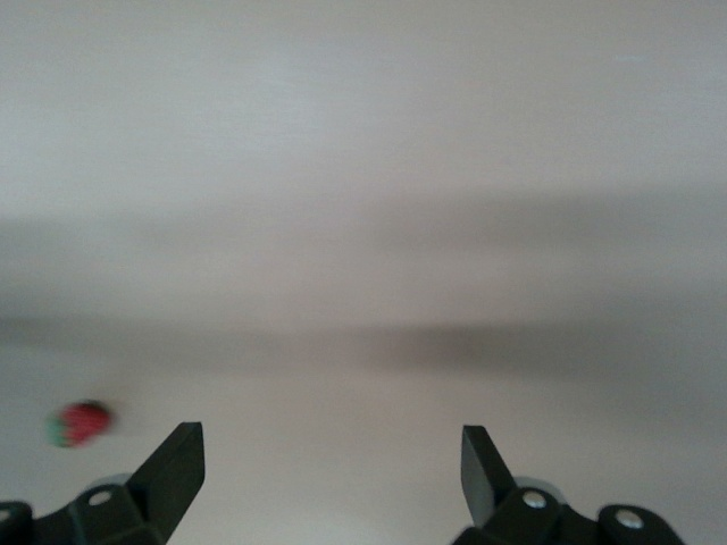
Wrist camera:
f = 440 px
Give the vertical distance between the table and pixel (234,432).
0.0 centimetres
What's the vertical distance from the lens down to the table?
27.1 centimetres
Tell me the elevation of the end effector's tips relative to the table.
13.2 centimetres
